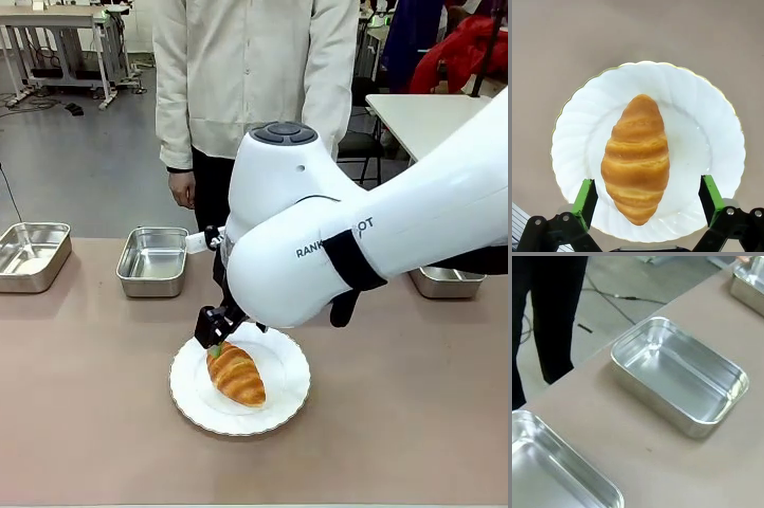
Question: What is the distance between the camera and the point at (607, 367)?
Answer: approx. 1.9 feet

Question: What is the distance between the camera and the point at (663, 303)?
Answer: approx. 6.9 feet

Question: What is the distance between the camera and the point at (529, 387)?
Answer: approx. 5.4 feet

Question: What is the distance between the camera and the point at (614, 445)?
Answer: approx. 1.6 feet

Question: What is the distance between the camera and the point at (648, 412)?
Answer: approx. 1.8 feet

